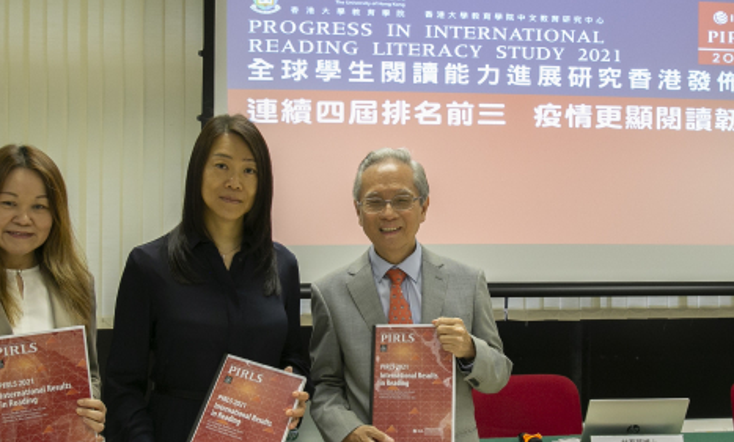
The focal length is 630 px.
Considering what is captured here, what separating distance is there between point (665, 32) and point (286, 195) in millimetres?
2183

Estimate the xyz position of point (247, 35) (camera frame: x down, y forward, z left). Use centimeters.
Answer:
(-91, 310, 59)

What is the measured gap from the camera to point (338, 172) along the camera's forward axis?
3.21 m

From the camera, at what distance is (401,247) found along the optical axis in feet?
5.16

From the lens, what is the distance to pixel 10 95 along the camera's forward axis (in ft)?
10.1

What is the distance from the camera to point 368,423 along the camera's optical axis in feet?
4.84

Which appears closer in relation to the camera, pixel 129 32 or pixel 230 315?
pixel 230 315

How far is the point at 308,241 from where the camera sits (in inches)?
126

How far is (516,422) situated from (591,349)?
1206 millimetres

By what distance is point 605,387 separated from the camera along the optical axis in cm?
367

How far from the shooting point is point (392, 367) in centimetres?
146

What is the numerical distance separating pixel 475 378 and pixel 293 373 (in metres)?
0.43

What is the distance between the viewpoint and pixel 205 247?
4.72 ft

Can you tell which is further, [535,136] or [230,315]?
[535,136]

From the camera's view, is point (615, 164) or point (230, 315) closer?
point (230, 315)

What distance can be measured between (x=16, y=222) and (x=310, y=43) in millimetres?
2039

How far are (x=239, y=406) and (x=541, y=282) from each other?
91.1 inches

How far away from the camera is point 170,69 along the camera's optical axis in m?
3.20

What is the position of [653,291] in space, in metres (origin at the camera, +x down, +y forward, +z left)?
(0.37, 3.35, -1.49)

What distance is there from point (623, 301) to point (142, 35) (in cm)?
289

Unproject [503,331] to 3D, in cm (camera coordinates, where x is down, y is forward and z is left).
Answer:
(62, 360, -77)
